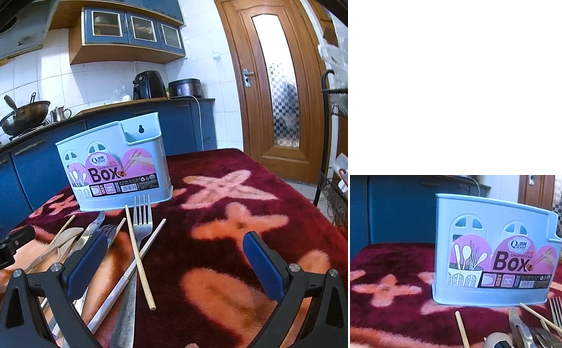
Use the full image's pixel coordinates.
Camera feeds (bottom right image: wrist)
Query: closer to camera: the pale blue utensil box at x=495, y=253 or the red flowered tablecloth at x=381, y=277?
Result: The pale blue utensil box
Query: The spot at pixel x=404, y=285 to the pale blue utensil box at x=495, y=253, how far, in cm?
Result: ~14.5 centimetres
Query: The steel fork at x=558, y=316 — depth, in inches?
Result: ~8.5 inches
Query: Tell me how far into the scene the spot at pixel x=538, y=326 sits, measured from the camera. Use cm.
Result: ~20.7 centimetres
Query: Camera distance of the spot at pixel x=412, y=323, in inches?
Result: ~7.4 inches
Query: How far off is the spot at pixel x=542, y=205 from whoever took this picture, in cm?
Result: ~141.2 centimetres
